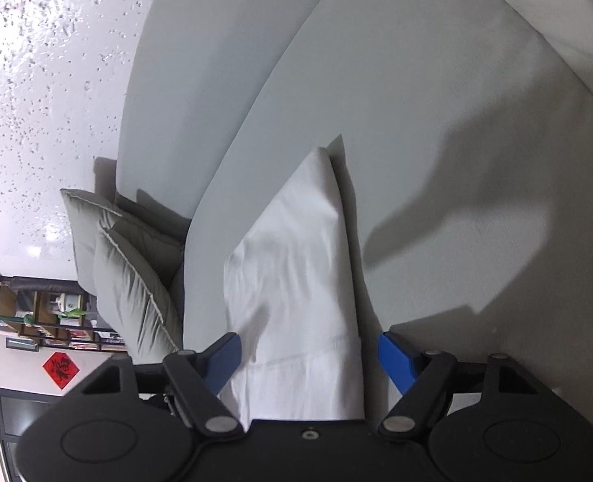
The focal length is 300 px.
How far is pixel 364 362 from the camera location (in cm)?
15.7

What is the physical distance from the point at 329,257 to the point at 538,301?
130 mm

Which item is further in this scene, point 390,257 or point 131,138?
point 131,138

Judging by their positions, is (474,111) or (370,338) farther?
(370,338)

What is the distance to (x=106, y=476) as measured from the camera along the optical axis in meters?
0.03

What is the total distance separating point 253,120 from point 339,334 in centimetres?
37.9

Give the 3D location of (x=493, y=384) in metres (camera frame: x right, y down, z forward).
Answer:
(0.054, 0.038, 0.064)

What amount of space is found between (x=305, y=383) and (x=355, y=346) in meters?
0.06

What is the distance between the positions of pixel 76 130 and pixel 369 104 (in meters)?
0.83

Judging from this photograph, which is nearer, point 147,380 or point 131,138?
point 147,380

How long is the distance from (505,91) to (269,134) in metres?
0.30

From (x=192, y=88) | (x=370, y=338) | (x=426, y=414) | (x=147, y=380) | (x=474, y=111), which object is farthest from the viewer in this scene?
(x=192, y=88)

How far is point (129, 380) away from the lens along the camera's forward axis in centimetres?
6.9

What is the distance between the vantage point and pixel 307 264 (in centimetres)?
22.1

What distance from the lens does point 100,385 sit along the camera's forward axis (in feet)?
0.22

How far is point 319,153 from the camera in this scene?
9.08 inches

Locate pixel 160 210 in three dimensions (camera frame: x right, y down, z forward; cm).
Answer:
(-39.0, -9.4, 81.4)

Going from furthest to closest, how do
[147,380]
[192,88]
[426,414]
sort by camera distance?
[192,88], [147,380], [426,414]

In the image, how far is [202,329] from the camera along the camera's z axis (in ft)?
1.67

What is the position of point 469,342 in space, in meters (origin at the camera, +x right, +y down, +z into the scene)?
(0.073, 0.042, 0.110)

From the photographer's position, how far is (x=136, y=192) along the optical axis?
76.7 cm

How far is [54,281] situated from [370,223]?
2.12 m

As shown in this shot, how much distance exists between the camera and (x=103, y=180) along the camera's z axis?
859mm
